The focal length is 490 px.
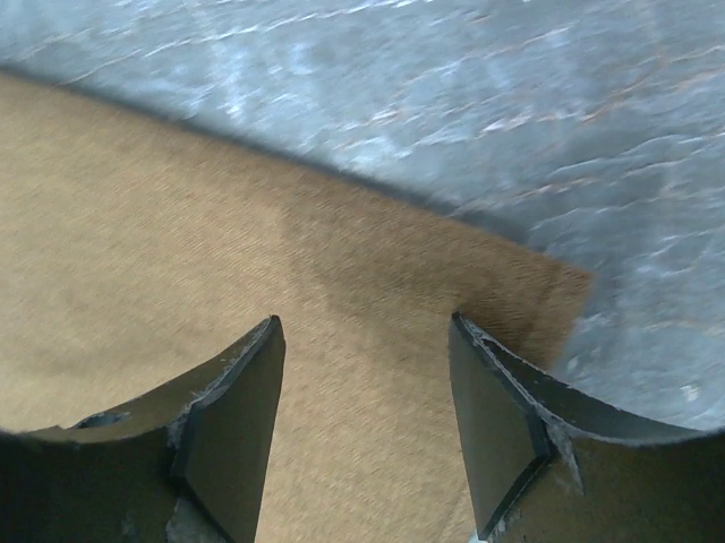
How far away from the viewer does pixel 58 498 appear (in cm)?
4.8

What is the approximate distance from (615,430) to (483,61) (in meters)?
0.112

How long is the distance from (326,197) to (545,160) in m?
0.071

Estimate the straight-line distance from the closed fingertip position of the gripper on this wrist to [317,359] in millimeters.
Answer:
42

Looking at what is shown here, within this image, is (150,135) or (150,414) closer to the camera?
(150,414)

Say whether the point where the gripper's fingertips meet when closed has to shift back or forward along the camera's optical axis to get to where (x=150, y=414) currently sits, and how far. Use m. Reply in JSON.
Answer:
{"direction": "back", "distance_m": 0.073}

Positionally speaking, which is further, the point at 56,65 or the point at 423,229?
the point at 56,65

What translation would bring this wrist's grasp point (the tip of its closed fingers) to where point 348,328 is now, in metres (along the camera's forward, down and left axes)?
(0.027, 0.003, 0.006)

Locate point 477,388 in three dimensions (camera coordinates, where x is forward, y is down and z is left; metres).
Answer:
(0.110, 0.027, -0.026)

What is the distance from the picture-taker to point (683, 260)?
134mm

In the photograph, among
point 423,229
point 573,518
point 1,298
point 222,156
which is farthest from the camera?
point 1,298

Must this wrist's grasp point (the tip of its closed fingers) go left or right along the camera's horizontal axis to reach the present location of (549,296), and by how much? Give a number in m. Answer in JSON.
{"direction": "right", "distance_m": 0.057}

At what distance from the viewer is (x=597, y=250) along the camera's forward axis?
0.463 feet

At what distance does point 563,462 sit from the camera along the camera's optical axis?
0.061 metres

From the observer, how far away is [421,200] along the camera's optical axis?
15.7cm

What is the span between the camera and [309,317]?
182mm

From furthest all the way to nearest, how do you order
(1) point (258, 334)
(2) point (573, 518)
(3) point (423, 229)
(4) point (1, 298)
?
1. (4) point (1, 298)
2. (3) point (423, 229)
3. (1) point (258, 334)
4. (2) point (573, 518)

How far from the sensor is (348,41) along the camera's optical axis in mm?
155

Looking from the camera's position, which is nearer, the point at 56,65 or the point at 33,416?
the point at 56,65

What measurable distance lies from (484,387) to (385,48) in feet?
0.350

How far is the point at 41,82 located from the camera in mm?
205

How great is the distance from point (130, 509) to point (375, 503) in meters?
0.148

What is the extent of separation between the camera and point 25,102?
21.1 centimetres

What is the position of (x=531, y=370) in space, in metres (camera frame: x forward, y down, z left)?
(0.100, 0.020, -0.035)

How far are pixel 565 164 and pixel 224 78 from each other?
4.66 inches

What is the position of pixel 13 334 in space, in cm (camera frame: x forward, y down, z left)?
(24.7, 3.2, 17.6)
